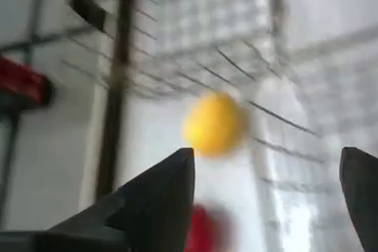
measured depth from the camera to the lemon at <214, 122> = 32.8 cm
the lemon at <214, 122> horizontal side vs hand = left
